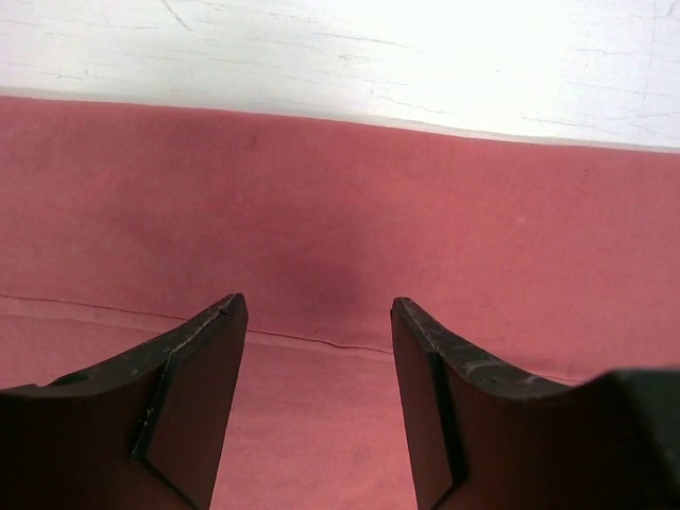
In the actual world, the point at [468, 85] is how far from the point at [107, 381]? 16.7 cm
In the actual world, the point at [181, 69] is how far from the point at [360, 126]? 7.7 cm
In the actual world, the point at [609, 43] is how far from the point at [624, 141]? 4.1 cm
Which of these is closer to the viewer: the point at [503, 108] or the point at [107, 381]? the point at [107, 381]
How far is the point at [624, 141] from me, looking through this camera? 17.9 cm
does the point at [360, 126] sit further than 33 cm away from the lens nope
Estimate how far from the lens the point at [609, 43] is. 17.1 cm
